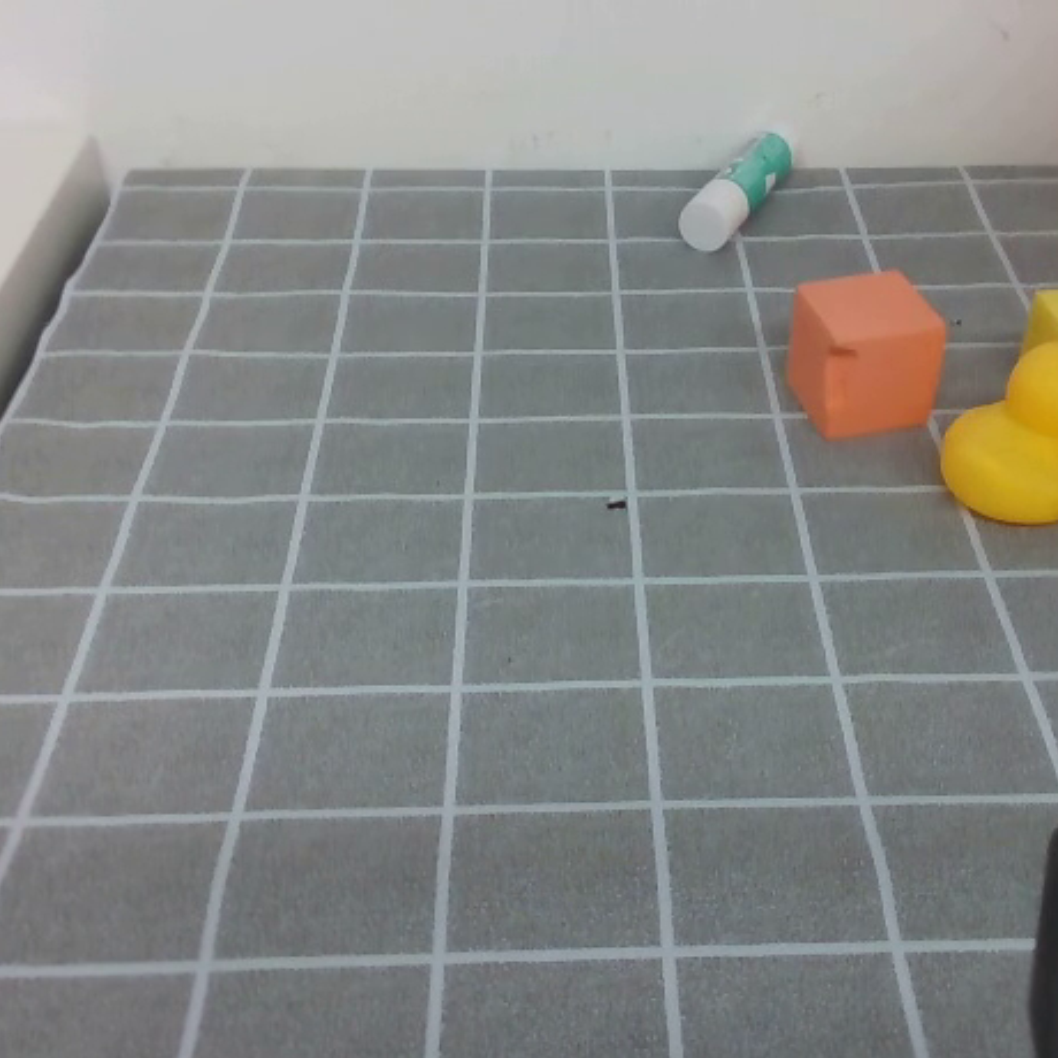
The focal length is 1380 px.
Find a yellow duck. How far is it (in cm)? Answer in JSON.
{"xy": [1024, 461], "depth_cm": 40.0}
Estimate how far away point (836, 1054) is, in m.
0.287
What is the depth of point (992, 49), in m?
0.558
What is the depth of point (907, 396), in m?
0.439
